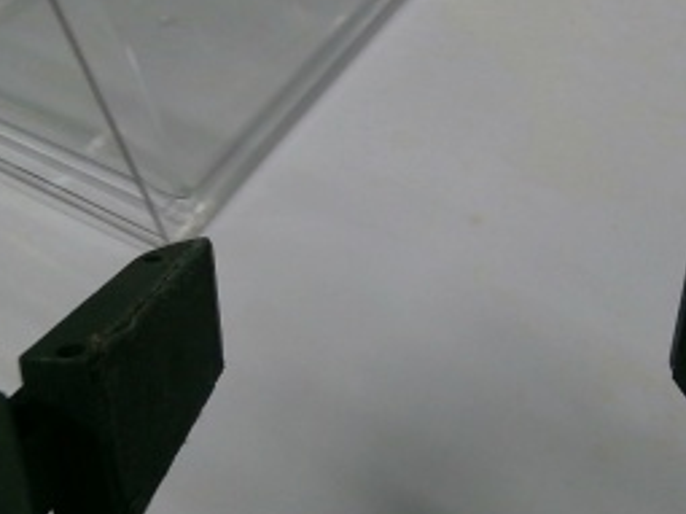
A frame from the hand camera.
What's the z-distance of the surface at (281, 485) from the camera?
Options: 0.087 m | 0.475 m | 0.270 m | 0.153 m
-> 0.153 m
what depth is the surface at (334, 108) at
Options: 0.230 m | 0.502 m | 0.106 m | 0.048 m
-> 0.230 m
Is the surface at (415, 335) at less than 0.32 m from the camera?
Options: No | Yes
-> Yes
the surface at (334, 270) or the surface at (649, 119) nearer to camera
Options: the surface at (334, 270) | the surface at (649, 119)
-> the surface at (334, 270)
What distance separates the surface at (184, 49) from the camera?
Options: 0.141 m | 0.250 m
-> 0.250 m
